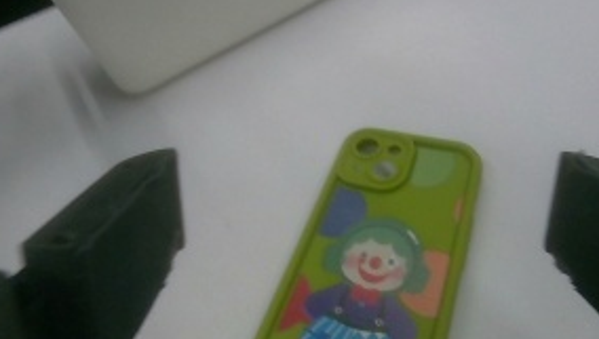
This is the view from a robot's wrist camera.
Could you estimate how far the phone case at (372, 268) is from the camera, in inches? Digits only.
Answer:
8
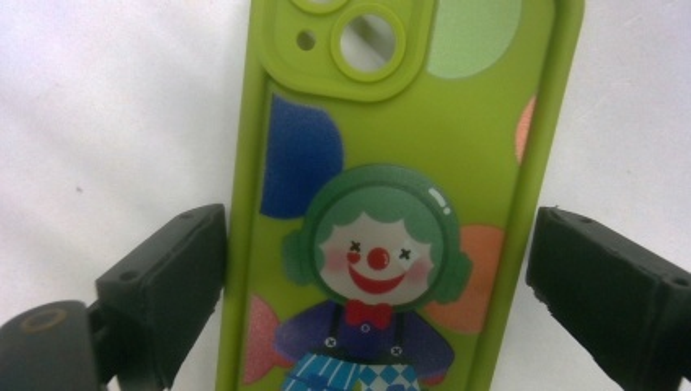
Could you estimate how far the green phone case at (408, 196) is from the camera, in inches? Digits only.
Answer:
3
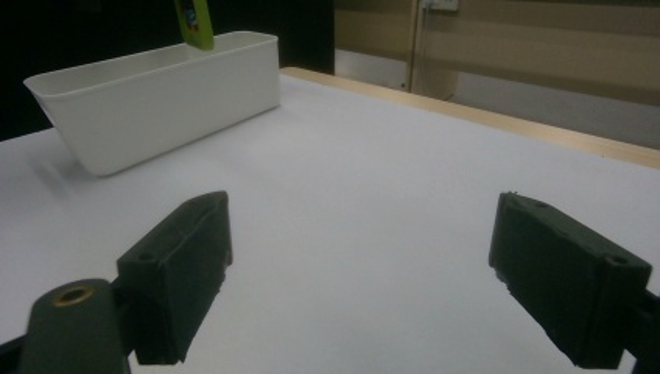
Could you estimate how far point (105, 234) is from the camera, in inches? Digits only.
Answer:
11
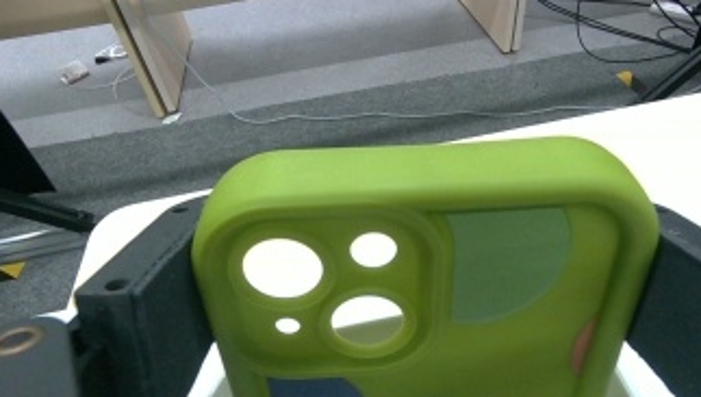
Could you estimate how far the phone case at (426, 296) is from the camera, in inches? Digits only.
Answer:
3
